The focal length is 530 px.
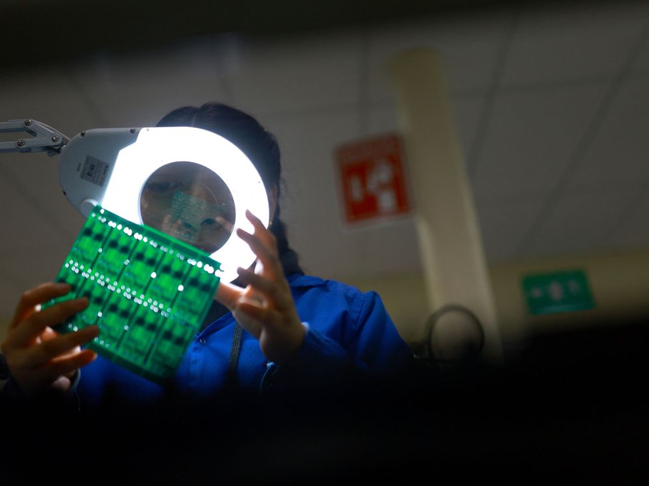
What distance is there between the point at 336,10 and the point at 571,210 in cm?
230

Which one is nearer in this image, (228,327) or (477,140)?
(228,327)

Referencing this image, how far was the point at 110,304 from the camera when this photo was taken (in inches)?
18.1

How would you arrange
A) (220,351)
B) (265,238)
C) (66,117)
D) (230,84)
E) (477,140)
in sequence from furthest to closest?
1. (477,140)
2. (230,84)
3. (66,117)
4. (220,351)
5. (265,238)

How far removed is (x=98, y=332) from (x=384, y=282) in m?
3.70

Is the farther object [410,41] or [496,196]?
[496,196]

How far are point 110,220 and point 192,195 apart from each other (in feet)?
0.34

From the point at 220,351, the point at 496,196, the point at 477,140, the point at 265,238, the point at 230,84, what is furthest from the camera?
the point at 496,196

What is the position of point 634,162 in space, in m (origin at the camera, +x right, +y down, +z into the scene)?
(1.72, -0.45, 2.95)

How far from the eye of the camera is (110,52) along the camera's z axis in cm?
183

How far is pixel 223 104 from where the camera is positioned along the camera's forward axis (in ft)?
3.08

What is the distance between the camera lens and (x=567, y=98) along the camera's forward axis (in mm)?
2392

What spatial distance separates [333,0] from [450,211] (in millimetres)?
843

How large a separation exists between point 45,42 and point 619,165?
2851 millimetres

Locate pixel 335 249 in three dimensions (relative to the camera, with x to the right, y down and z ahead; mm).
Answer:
(76, 47, 3586)

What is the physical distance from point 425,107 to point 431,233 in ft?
1.69

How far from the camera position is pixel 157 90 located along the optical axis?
2030mm

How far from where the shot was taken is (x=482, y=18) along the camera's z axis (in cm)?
195

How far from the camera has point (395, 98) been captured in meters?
2.20

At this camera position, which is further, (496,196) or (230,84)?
(496,196)

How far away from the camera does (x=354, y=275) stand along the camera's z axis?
13.1 ft

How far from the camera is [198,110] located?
0.90 m

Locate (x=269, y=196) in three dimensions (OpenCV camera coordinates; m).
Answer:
(-0.08, -0.07, 0.78)
